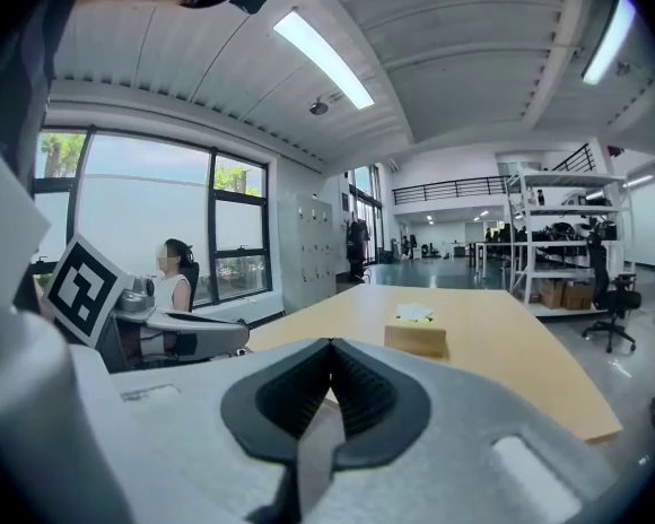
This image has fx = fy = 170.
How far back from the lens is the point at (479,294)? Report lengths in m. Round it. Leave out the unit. 0.8
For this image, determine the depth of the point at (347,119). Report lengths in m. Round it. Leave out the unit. 1.9
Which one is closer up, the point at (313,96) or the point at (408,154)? point at (313,96)
